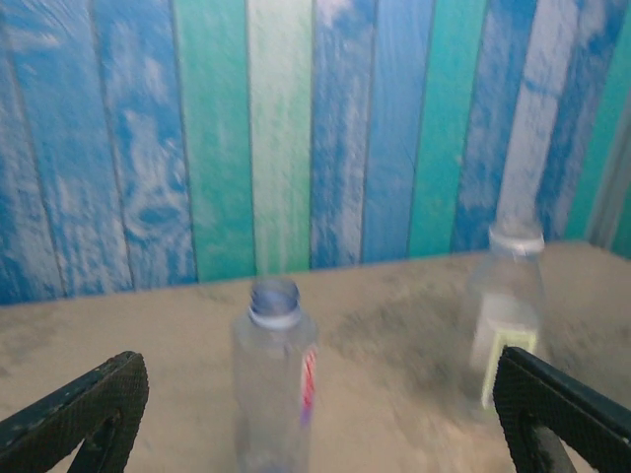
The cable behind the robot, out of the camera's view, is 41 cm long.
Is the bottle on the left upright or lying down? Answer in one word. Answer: Upright
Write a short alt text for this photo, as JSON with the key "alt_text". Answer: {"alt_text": "Blurry view of two clear bottles on a table in front of a plank wall, with dark gripper fingers at the sides"}
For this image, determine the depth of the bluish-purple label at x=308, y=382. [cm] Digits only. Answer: 24.6
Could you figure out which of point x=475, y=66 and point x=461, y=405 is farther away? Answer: point x=475, y=66
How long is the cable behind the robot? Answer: The cable behind the robot is 41 cm long.
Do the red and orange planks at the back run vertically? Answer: Yes, but they're blue, green and whitish.
